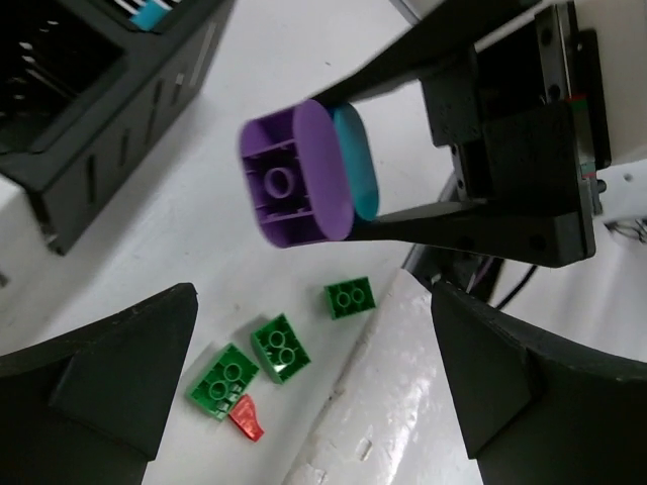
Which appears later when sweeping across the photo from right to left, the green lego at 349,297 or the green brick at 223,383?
the green brick
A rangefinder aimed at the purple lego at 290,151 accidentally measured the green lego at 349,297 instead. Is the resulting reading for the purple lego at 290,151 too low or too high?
too high
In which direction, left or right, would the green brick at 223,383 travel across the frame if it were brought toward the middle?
right
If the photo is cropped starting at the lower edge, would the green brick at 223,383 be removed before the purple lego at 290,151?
yes
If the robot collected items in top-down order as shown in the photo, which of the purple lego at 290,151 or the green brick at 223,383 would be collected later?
the green brick
